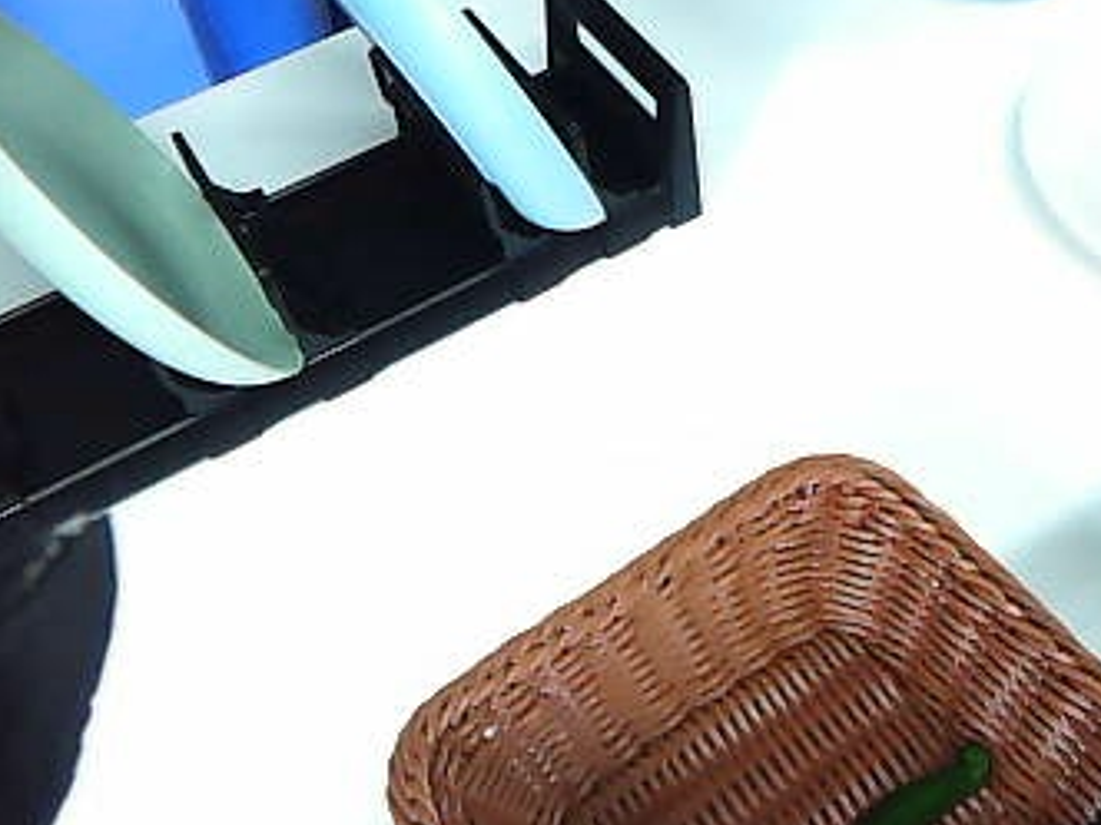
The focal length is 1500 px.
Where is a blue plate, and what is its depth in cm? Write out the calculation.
Location: (426, 24)
Edge pixels: (398, 68), (462, 15)
Span in the image = √((462 - 398)² + (68 - 15)²) = 83 px
Real span ≈ 3.1 cm
Distance = focal length × real span / span in the image = 1500 × 3.1 / 83 = 56.0 cm
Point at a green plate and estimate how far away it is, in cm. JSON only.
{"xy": [94, 193], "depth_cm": 56.0}
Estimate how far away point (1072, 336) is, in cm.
63.0
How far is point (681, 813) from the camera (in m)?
0.494
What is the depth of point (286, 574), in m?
0.580
